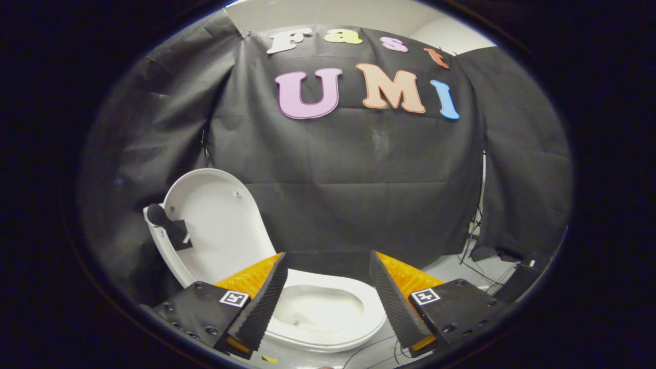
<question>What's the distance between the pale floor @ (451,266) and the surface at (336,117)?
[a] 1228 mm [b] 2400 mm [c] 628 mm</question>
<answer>a</answer>
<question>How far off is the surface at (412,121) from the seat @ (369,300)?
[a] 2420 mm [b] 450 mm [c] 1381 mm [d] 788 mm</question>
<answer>d</answer>
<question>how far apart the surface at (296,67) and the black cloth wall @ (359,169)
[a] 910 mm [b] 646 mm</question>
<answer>b</answer>
